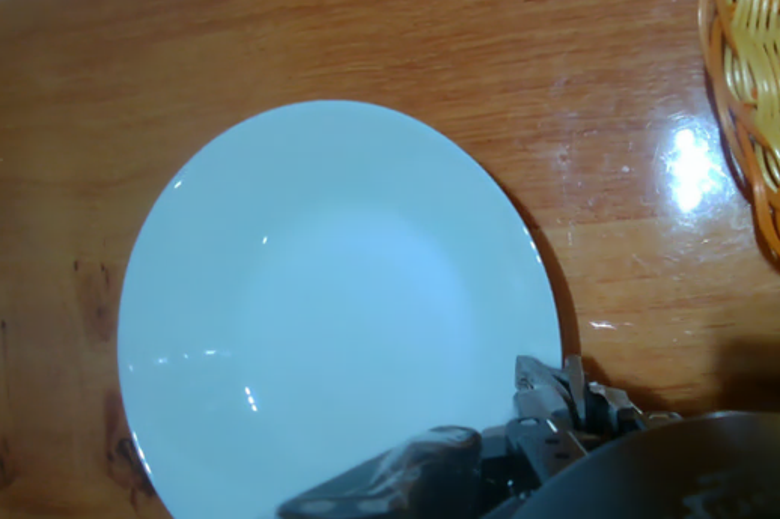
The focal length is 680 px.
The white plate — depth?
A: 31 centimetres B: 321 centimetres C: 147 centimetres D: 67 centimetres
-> A: 31 centimetres
